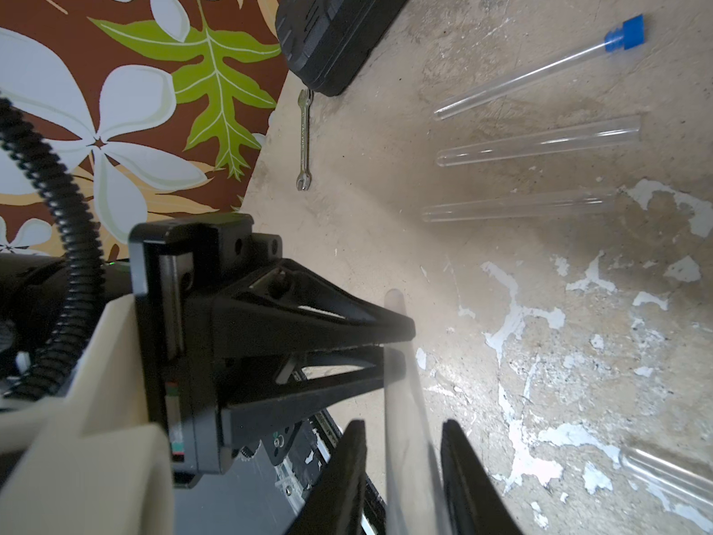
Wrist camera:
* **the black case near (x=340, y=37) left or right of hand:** left
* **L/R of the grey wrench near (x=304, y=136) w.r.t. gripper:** left
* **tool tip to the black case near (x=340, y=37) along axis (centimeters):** 34.5
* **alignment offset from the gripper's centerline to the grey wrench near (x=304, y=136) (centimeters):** 14.3 left; 4.7 up
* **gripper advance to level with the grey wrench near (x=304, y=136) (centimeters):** 40.5
